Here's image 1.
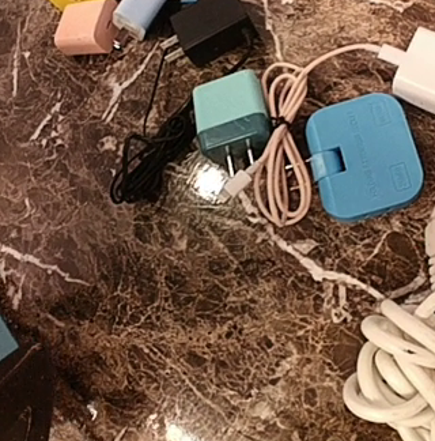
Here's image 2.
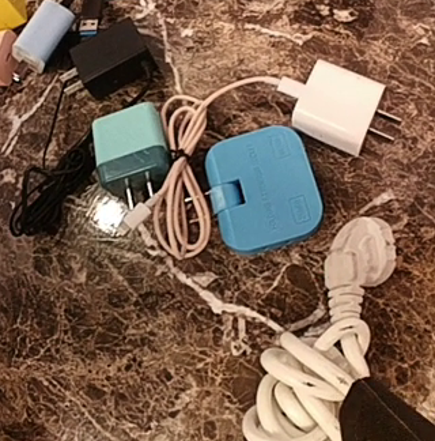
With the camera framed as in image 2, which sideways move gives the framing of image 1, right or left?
left
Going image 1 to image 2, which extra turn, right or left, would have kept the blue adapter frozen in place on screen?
left
